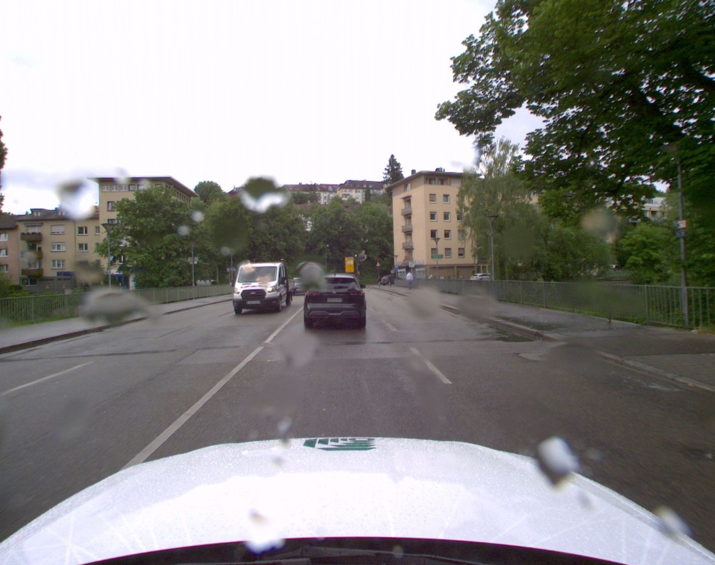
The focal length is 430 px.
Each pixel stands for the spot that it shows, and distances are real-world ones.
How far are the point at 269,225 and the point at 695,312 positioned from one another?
62.7 m

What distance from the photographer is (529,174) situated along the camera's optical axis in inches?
606

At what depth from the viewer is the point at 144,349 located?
9.68 meters

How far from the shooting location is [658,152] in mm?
11619

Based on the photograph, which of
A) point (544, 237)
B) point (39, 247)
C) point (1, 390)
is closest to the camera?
point (1, 390)

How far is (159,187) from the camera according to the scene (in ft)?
185

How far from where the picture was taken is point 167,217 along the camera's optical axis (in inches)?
2063

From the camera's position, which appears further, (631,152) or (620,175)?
(620,175)

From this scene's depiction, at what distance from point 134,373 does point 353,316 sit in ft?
20.0

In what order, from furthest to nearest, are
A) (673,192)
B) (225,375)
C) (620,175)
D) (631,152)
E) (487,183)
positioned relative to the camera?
1. (487,183)
2. (620,175)
3. (631,152)
4. (673,192)
5. (225,375)

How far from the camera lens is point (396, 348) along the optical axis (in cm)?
908

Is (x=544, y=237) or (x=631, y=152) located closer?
(x=631, y=152)

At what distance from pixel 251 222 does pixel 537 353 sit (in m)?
61.2

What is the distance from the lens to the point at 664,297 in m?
11.0

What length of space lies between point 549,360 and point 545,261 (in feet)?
173

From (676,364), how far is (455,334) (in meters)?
4.87

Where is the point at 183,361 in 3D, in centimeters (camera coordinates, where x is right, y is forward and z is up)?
(-331, 801, -146)

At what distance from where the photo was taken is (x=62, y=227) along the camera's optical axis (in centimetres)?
6896

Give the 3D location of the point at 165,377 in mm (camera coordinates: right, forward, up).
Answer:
(-3060, 6739, -1477)

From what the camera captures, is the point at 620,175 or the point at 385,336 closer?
the point at 385,336

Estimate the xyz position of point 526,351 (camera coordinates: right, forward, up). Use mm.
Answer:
(3246, 8692, -1318)

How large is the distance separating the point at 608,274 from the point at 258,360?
76.3 meters

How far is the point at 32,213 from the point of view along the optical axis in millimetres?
69308
